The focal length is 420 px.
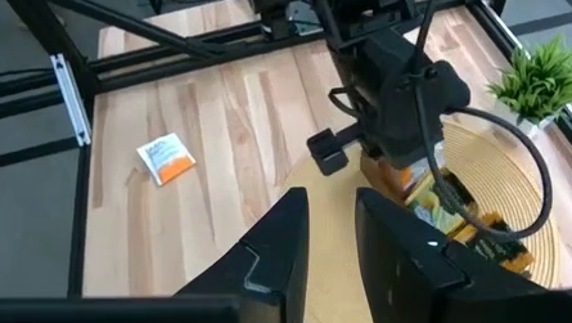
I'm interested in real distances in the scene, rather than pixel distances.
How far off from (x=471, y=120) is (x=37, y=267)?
1.541m

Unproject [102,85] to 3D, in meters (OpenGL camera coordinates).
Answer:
(-0.337, 0.140, -0.769)

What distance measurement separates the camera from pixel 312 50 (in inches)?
30.24

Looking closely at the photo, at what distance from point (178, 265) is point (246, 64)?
378 millimetres

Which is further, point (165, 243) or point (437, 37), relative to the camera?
point (437, 37)

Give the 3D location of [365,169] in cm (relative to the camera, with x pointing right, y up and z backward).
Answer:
(11.6, -1.0, -60.5)

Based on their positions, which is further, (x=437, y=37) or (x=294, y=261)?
(x=437, y=37)

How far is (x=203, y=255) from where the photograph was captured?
22.98 inches

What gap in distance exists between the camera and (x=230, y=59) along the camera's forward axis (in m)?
0.773

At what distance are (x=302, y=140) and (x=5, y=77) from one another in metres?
2.047

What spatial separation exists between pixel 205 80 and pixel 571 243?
2.029 feet

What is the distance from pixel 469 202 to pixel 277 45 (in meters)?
0.454

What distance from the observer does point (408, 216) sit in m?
0.088

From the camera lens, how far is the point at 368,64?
13.73 inches

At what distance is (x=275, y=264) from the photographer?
68 millimetres

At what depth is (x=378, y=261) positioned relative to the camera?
0.093 metres

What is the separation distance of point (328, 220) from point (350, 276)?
0.082 meters

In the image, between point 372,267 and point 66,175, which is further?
point 66,175

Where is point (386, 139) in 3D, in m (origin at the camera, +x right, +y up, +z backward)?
(0.093, 0.021, -0.385)

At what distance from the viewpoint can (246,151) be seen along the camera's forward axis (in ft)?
2.185

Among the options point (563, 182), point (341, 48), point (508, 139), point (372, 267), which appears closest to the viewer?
point (372, 267)

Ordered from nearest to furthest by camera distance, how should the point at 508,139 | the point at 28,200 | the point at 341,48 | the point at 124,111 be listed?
the point at 341,48 → the point at 508,139 → the point at 124,111 → the point at 28,200

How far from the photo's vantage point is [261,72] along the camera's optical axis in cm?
75.4
